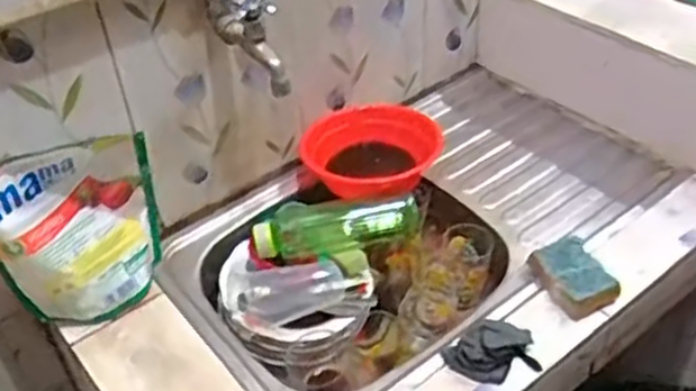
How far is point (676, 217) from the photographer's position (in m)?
1.054

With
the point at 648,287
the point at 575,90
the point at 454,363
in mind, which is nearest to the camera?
the point at 454,363

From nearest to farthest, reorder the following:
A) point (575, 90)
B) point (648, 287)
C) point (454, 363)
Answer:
1. point (454, 363)
2. point (648, 287)
3. point (575, 90)

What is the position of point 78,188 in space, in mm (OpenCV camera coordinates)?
(-314, -8, 893)

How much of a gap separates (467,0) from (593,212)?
0.384 m

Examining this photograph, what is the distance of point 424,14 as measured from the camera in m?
1.181

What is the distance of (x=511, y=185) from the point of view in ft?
3.770

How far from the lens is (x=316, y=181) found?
1.109 metres

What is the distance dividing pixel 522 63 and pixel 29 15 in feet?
2.601

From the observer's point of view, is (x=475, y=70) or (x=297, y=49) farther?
(x=475, y=70)

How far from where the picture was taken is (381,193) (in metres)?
1.088

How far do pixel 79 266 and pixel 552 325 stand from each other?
0.574m

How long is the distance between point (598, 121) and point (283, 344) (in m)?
0.594

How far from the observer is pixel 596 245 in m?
1.036

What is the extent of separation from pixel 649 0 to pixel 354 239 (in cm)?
53.6

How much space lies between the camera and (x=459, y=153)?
47.35 inches

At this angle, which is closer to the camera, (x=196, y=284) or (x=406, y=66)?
(x=196, y=284)

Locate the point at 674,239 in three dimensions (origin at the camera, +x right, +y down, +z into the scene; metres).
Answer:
(0.432, 0.059, 1.038)

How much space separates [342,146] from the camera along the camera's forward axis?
3.893 feet

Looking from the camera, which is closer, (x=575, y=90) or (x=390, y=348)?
(x=390, y=348)

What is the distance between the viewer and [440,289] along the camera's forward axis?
1.079m

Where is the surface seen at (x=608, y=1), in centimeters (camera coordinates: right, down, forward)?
(38.2, -28.4, 113.5)

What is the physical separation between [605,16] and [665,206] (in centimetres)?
29.1
